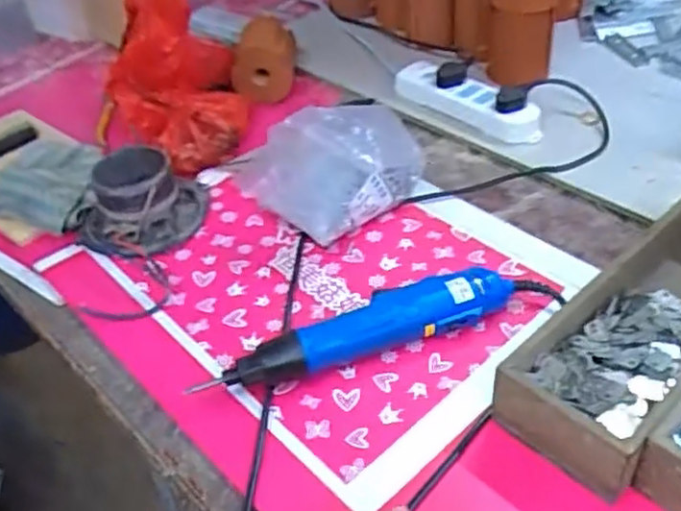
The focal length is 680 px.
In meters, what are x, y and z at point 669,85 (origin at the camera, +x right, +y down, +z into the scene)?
(0.414, -0.214, 0.844)

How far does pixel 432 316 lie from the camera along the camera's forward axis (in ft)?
1.81

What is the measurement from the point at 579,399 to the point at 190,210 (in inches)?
17.22

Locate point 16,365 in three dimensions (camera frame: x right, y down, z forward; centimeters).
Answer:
(-72.2, 24.6, 154.0)

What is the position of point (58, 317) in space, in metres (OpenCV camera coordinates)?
(-0.261, 0.057, 0.638)

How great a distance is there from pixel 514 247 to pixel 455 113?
0.765 feet

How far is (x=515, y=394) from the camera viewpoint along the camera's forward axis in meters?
0.46

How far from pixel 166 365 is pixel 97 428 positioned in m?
0.94

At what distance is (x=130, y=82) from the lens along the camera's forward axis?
770 millimetres

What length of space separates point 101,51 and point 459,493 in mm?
891

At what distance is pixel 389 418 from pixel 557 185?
0.35 meters

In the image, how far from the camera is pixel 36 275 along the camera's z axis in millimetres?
673

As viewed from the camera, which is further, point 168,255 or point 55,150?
point 55,150

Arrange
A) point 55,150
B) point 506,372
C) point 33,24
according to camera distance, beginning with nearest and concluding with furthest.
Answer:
1. point 506,372
2. point 55,150
3. point 33,24

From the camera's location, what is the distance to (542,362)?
491 mm

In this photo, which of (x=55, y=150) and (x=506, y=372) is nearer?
(x=506, y=372)

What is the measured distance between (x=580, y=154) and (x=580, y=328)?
11.55 inches

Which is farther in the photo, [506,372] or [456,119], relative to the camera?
[456,119]

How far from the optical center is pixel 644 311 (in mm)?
548

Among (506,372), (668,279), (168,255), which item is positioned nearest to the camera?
(506,372)

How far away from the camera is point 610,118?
0.78 meters

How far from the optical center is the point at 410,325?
0.56 meters

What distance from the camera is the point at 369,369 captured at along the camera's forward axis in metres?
0.56
